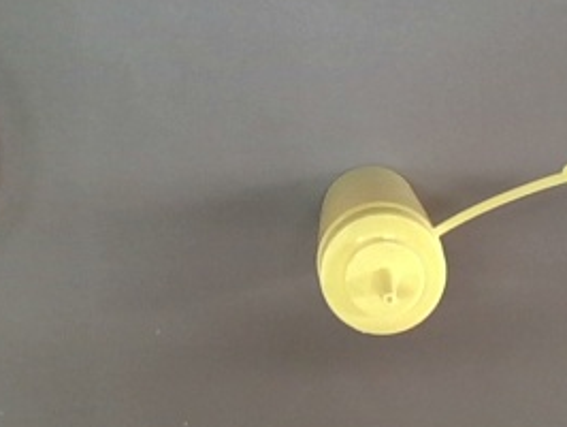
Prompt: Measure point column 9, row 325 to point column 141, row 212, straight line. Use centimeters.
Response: approx. 12.5 cm

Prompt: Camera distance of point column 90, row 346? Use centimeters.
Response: approx. 58.6 cm

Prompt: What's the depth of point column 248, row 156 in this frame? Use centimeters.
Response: approx. 55.3 cm

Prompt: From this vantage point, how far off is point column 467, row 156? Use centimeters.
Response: approx. 54.4 cm

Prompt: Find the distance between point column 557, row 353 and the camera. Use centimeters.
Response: approx. 56.5 cm

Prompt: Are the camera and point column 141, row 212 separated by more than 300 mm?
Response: yes

